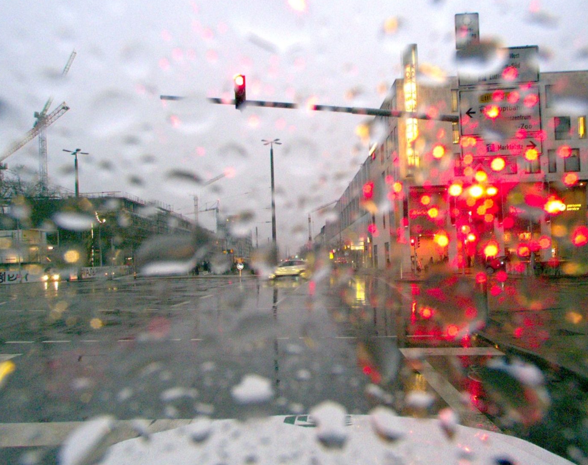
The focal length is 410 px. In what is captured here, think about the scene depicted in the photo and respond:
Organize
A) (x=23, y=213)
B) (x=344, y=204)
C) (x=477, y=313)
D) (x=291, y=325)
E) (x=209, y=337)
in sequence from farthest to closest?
1. (x=23, y=213)
2. (x=344, y=204)
3. (x=477, y=313)
4. (x=291, y=325)
5. (x=209, y=337)

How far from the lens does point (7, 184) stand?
263 ft

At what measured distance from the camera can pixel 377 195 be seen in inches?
2200

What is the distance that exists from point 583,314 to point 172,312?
1071cm

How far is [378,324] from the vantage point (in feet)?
179

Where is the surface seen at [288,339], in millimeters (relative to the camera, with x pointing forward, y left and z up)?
(7754, 83, -2004)

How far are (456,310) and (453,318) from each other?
139 centimetres

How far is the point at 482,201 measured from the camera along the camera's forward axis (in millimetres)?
47389

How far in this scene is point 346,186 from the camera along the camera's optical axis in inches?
2217

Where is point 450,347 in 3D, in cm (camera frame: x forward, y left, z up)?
(672, -265, -191)

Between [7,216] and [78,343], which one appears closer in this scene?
[78,343]

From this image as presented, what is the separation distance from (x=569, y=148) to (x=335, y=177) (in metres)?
46.7

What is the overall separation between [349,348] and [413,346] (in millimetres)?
49930

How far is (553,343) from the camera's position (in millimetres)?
6427

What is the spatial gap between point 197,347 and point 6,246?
75760mm

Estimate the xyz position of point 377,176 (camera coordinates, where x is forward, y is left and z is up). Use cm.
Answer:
(5781, -1185, 768)

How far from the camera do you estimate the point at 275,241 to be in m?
46.1

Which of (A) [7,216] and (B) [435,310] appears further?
(A) [7,216]

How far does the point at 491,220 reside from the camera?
155 feet

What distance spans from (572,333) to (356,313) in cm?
4939

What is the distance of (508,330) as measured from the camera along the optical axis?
25.6 ft

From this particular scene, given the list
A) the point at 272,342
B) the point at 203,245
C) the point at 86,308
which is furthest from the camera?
the point at 203,245

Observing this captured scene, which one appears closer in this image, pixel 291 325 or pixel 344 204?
pixel 291 325
